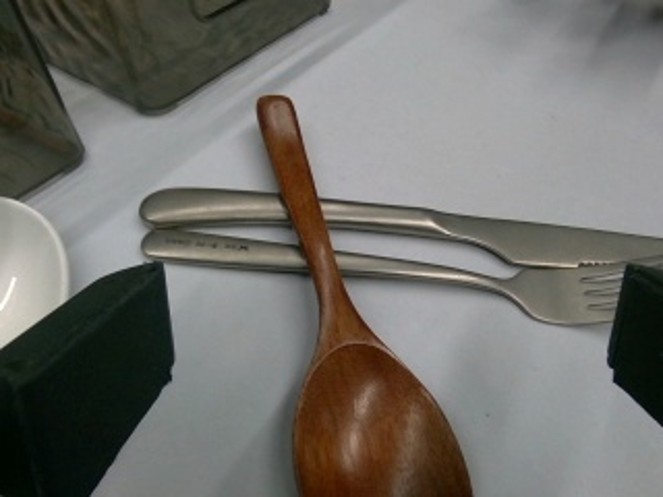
Taking depth into account, the surface at <315, 177> and the steel table knife at <450, 228> are 6.0 centimeters apart.
Between the surface at <359, 435> and the steel table knife at <450, 228>, the one that comes first in depth is the surface at <359, 435>.
The estimated depth of the steel fork at <378, 272> from the camera is 15.6 centimeters.
Measured from the camera, the closer of the surface at <315, 177> and the brown wooden spoon at <347, 351> is the brown wooden spoon at <347, 351>.
In this photo, of the surface at <286, 56> and the surface at <357, 448>, the more distant one is the surface at <286, 56>.
Of the surface at <651, 123> and the surface at <195, 183>, the one with the larger depth is the surface at <651, 123>.
